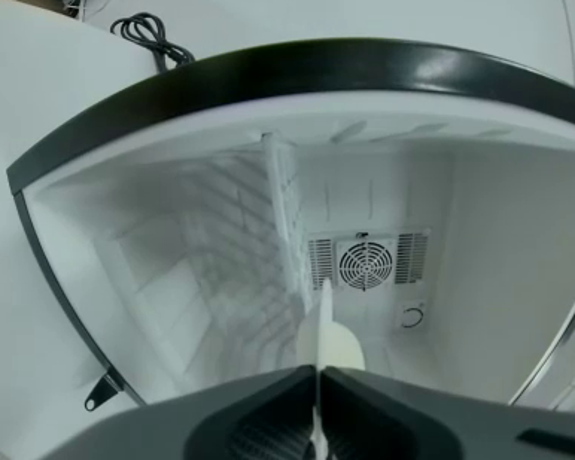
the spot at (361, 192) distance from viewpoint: 284 millimeters
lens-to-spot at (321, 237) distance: 313 millimeters
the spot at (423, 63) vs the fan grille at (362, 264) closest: the spot at (423, 63)
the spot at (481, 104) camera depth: 66 millimeters
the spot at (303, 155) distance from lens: 277 millimeters
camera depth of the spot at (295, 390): 80 millimeters
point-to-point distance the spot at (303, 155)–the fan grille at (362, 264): 171 millimeters
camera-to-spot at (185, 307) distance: 275 millimeters
